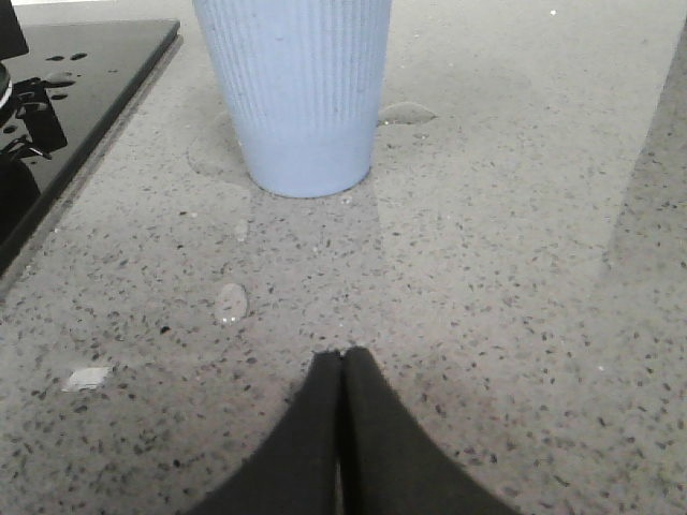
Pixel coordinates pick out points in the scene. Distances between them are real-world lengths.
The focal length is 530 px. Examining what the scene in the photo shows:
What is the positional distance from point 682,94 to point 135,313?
1.049 ft

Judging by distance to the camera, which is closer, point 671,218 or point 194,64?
point 671,218

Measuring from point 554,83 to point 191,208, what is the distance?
0.768 ft

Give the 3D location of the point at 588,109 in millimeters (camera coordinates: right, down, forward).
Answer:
(138, -75, 296)

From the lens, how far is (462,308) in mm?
183

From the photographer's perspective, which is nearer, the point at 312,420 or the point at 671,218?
the point at 312,420

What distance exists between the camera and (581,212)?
0.734 feet

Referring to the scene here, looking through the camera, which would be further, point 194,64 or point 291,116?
point 194,64

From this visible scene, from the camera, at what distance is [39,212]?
22.1cm

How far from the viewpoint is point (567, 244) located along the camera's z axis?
0.208 metres

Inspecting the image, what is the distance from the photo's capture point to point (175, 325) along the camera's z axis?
0.582 ft

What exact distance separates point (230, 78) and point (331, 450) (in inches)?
5.83

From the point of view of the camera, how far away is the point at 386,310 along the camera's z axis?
18.2 centimetres

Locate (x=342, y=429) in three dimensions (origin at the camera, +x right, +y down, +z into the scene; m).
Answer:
(0.000, 0.032, 0.091)

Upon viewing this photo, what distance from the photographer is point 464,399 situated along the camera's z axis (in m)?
0.156

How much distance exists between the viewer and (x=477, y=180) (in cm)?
24.2

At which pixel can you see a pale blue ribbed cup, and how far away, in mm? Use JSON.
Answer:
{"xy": [302, 97], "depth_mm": 188}

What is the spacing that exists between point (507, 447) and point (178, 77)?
0.955 ft
